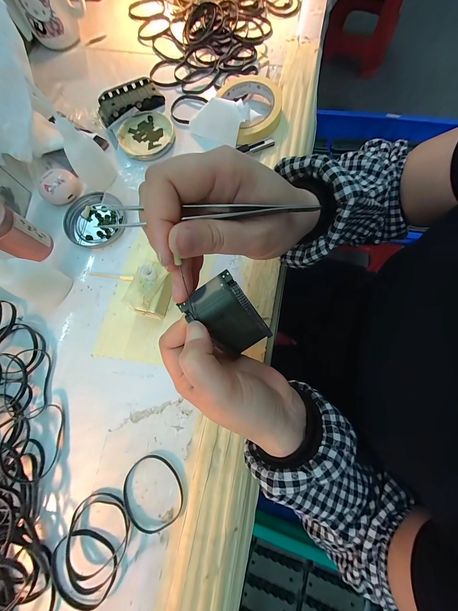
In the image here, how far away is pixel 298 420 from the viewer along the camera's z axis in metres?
0.172

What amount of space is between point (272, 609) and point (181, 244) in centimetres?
59.4

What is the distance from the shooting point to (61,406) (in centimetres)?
24.5

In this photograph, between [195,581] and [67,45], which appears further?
[67,45]

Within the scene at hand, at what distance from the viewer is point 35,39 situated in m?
0.374

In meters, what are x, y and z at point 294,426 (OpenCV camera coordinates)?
(0.049, 0.091, 0.165)

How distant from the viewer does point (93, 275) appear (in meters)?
0.281

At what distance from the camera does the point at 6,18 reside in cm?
26.4

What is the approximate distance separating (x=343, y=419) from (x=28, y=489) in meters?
0.306

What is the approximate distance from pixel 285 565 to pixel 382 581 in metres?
0.276

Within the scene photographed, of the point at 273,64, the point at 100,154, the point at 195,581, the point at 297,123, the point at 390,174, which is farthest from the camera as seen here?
the point at 273,64

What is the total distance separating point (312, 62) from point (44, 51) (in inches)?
17.82

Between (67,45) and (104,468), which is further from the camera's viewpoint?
(67,45)

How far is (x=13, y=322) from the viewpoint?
0.878 ft

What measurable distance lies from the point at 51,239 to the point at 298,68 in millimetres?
440

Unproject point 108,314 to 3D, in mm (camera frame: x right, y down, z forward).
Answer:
(-145, 11, 267)

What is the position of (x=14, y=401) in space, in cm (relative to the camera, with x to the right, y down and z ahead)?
(-23.5, 10.5, 24.2)

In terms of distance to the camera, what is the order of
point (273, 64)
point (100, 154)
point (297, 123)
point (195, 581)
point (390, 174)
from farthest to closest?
point (273, 64) > point (297, 123) > point (100, 154) > point (390, 174) > point (195, 581)

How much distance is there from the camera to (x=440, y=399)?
1.133 feet

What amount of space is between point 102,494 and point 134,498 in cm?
3.3

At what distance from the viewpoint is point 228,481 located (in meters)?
0.217

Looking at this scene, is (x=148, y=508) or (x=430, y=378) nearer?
(x=148, y=508)

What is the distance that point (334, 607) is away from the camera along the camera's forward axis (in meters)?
0.359
